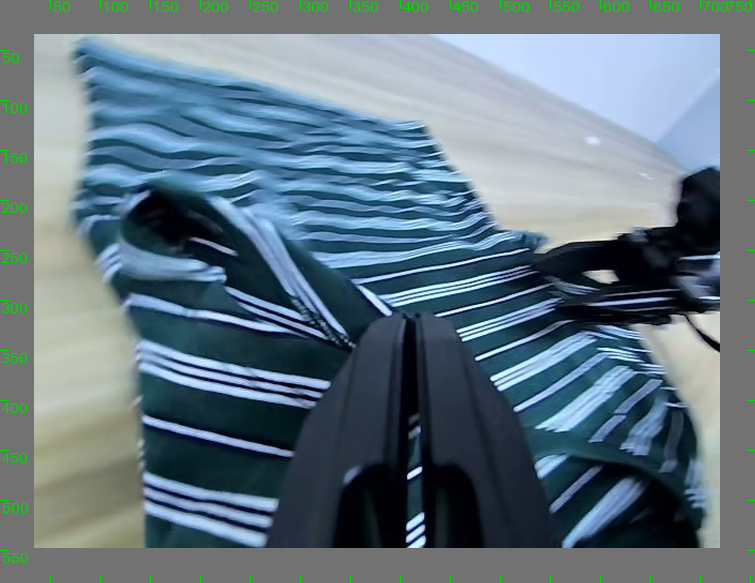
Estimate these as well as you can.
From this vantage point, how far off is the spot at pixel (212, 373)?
0.149 m.
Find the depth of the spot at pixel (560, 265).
0.291 m.
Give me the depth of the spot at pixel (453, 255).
0.263 m.
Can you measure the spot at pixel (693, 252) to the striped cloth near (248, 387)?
0.327 m.
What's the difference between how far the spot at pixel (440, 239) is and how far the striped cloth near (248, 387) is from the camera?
0.118 m.
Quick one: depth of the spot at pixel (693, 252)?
0.249 m.
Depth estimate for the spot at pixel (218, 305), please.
0.167 m.
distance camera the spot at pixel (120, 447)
0.123 m.
